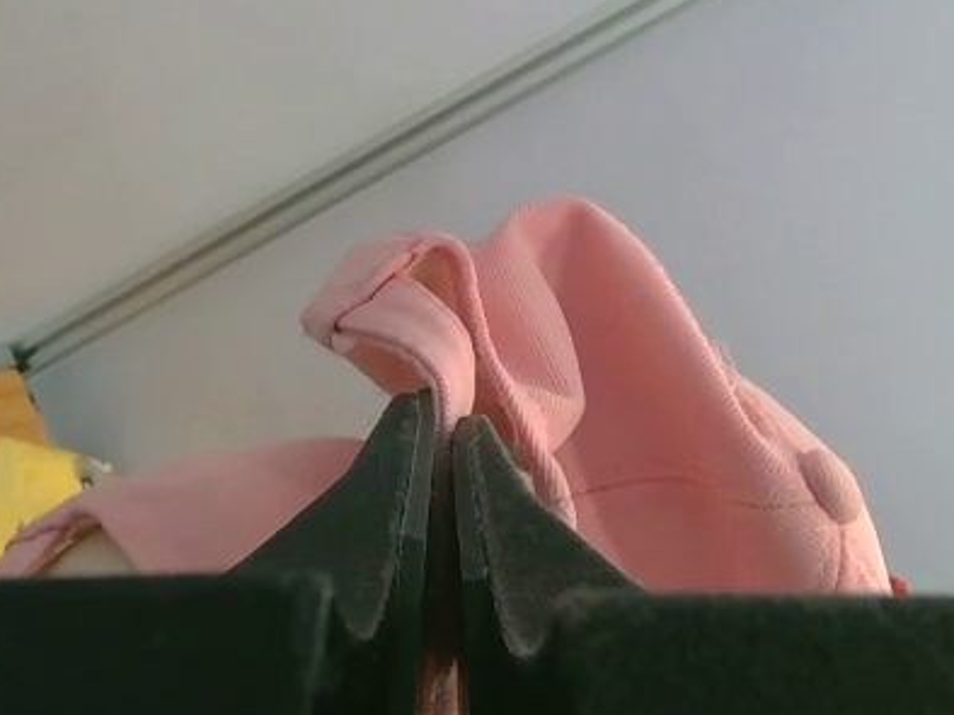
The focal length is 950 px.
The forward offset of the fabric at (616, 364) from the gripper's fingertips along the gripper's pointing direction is 1.4 inches.
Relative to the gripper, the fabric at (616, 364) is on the right.
